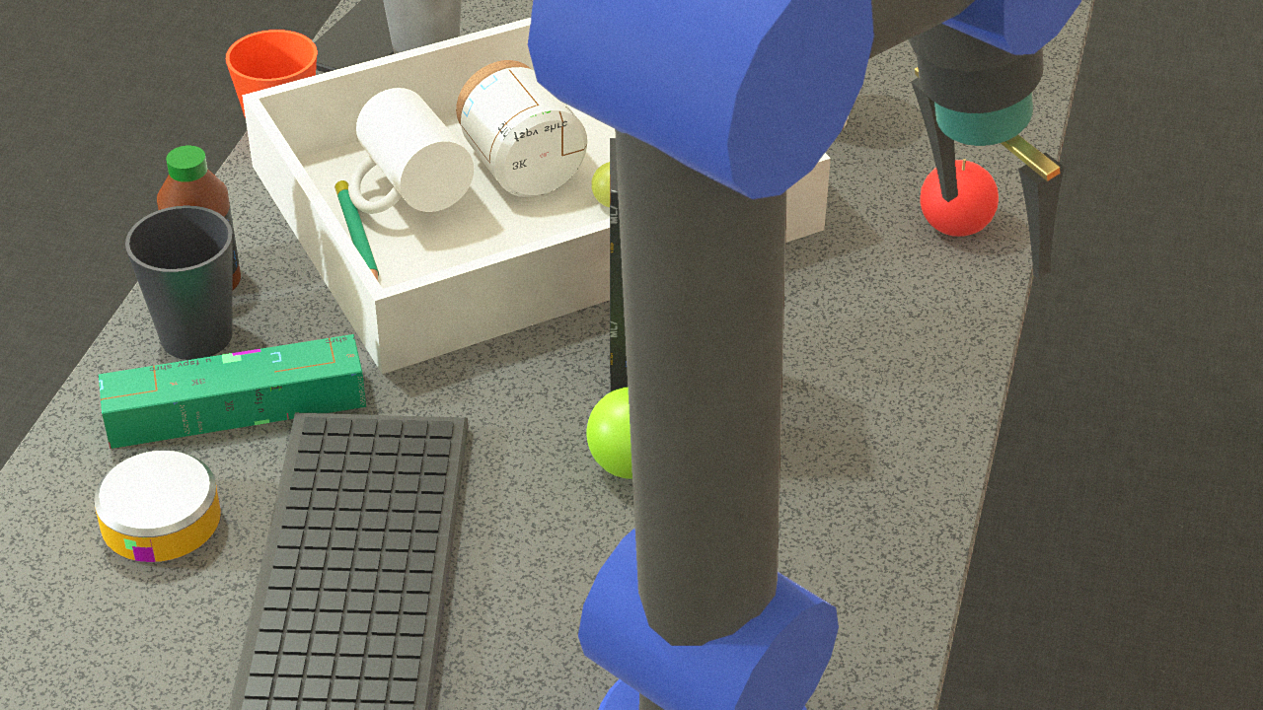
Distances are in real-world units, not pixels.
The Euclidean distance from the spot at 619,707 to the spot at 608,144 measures 2.1 ft.
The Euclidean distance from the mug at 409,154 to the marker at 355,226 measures 0.3 ft.
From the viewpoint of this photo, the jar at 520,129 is 5.6 ft away.
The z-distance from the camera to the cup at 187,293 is 5.1 ft.
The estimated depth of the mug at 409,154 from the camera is 5.5 ft.
